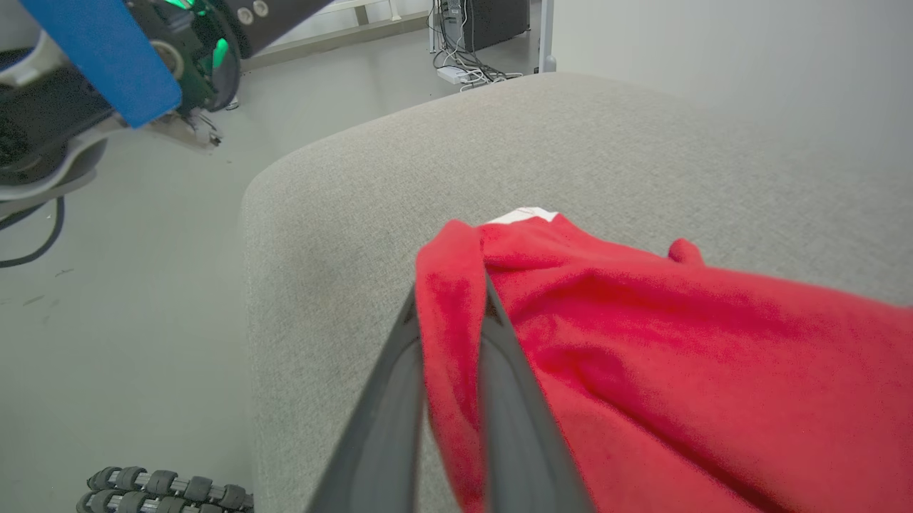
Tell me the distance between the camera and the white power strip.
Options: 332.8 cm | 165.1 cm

165.1 cm

